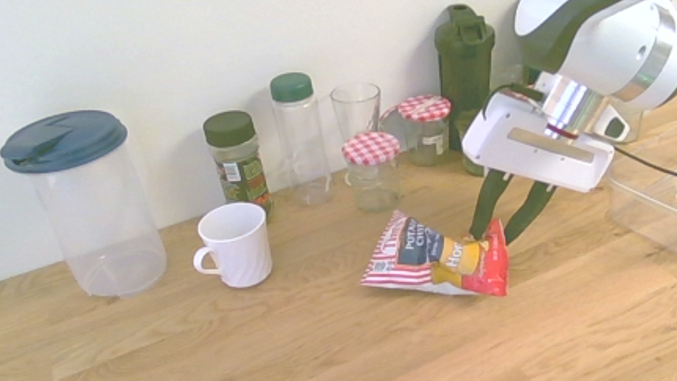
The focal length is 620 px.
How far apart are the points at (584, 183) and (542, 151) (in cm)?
9.1
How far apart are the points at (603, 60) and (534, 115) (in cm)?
13.6
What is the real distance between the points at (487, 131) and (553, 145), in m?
0.10
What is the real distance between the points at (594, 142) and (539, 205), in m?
0.10
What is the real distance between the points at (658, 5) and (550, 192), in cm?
26.1
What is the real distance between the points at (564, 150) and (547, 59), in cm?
19.3
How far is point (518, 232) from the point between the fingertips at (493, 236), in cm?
3.3
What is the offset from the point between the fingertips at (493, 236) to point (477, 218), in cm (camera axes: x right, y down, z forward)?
-2.3, -2.3, -2.8
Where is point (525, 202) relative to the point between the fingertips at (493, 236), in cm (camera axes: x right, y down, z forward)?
4.0, -4.4, -0.4
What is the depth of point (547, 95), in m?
0.69
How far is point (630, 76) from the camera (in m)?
0.57
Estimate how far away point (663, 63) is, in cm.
56.7
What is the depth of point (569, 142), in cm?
73.4
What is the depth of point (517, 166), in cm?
72.0
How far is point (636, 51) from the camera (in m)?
0.56
